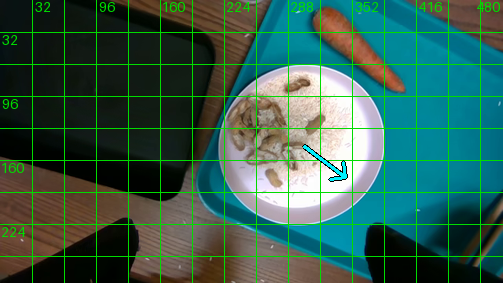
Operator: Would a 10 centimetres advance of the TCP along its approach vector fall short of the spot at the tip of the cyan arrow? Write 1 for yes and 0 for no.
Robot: 1
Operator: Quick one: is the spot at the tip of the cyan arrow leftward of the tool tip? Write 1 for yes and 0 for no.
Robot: 0
